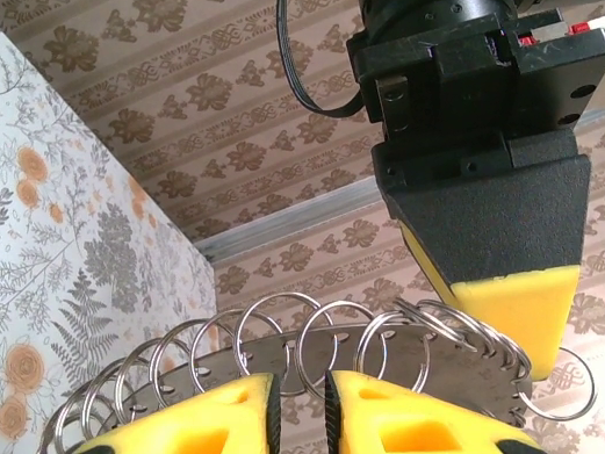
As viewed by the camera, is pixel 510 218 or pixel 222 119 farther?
pixel 222 119

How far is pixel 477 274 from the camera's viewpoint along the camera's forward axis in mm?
133

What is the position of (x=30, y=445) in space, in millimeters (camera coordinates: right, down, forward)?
(-215, 172, 354)

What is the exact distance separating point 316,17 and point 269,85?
0.124m

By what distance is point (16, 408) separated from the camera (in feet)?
1.160

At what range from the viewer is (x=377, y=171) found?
157 mm

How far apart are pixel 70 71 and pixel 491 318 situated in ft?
2.233

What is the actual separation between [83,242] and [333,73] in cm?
44.8

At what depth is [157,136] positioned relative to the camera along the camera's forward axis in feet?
2.439

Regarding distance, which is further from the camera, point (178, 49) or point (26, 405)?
point (178, 49)

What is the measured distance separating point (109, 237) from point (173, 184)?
26.8cm

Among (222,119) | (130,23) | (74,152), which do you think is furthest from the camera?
(222,119)

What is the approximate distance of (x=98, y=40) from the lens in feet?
2.001

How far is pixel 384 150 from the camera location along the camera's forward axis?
0.156 meters

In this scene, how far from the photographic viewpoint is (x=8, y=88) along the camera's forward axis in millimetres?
479

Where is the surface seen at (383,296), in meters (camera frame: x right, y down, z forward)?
(0.140, 0.120, 0.787)

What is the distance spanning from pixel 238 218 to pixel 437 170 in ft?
2.606

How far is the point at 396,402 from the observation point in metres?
0.076

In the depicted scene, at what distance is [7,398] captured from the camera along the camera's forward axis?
0.348 m

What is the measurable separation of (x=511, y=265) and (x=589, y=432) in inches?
23.40

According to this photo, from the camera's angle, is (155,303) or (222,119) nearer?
(155,303)

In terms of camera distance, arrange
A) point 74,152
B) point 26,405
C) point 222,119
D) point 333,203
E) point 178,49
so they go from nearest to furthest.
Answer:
1. point 26,405
2. point 74,152
3. point 178,49
4. point 222,119
5. point 333,203

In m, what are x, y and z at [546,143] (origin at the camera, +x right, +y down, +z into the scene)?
(0.077, -0.026, 0.142)
